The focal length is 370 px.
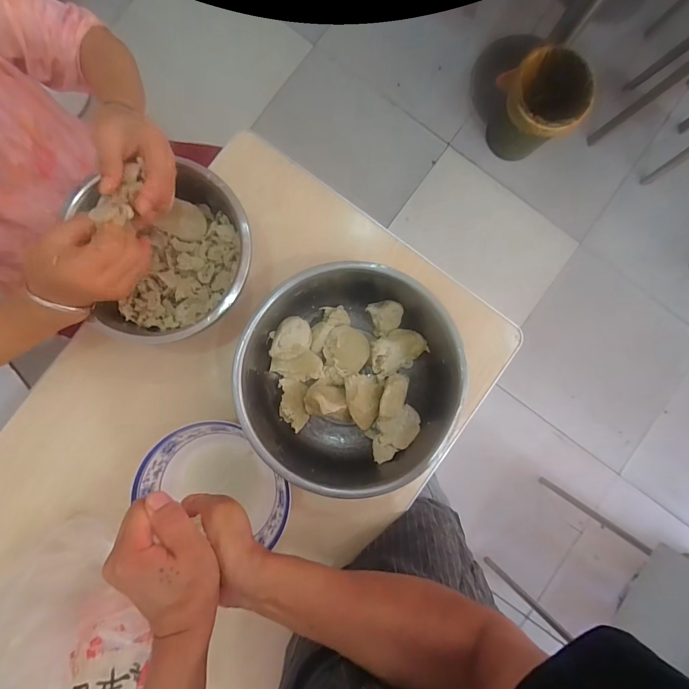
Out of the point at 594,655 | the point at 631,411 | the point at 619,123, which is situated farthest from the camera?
the point at 631,411

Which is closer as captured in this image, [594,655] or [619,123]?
[594,655]

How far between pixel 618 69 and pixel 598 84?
0.087m

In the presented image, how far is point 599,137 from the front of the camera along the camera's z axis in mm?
1263

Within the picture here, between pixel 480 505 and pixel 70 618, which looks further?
pixel 480 505

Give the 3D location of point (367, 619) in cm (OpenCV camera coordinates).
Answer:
(1.9, 23.2, 31.1)

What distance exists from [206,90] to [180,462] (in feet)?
4.882

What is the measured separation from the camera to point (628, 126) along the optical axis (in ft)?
3.961

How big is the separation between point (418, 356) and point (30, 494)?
0.595 meters

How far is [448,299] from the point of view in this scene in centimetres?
56.5

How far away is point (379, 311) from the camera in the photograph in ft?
1.703

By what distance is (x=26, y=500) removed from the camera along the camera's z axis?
0.532 metres

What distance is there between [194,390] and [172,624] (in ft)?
1.042

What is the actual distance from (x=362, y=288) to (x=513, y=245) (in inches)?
39.58

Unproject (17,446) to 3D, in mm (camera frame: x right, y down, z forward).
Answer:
(-477, 149, 537)

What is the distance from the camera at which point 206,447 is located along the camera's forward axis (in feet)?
1.700

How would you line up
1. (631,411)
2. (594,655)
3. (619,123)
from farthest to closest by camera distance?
(631,411) → (619,123) → (594,655)

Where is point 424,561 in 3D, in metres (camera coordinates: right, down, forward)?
(0.102, 0.276, 0.469)

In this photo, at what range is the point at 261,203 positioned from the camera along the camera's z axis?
566 millimetres

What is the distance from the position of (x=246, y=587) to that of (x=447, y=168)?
135.6 cm

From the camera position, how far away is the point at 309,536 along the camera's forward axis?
1.786 ft

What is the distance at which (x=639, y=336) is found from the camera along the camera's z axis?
1.272 m
